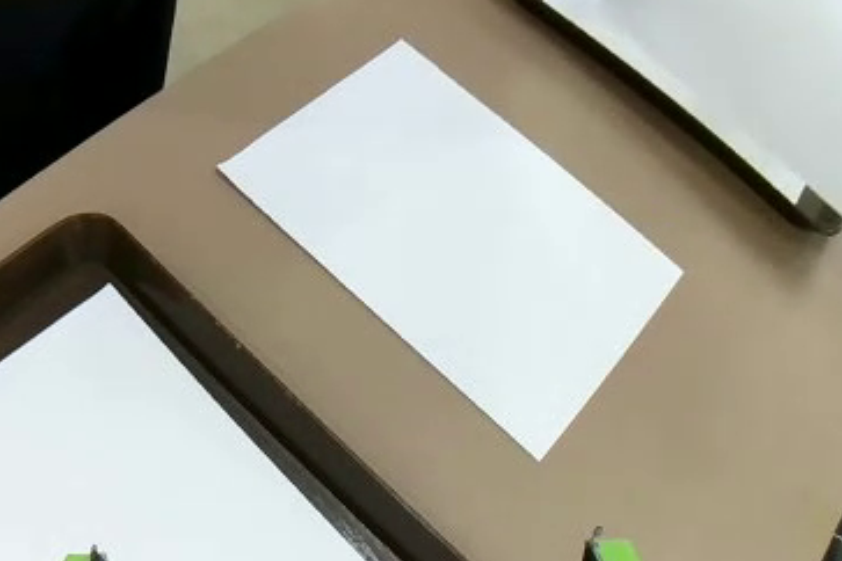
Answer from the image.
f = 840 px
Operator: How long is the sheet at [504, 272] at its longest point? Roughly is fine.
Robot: 30 centimetres or so.
